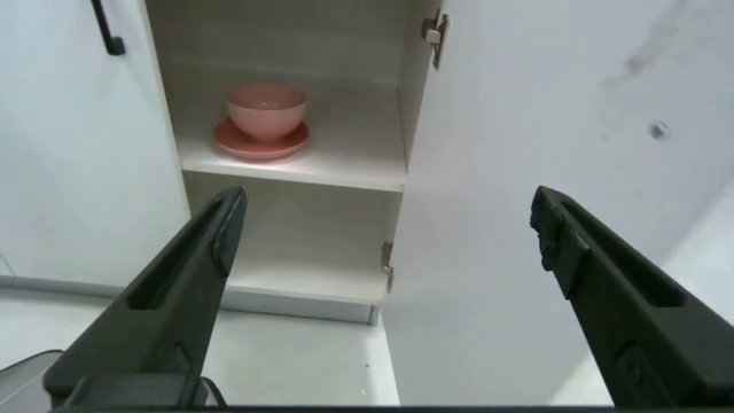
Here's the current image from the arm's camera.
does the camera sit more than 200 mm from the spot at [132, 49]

yes

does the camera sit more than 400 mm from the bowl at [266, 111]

yes

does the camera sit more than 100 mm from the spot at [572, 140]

yes

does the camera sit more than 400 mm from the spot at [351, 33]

yes

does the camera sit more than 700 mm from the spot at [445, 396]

no

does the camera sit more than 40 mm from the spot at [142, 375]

yes

